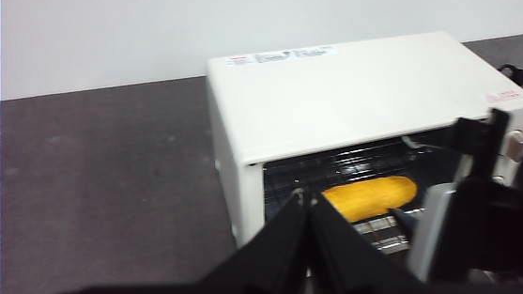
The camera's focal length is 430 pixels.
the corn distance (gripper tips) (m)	0.375
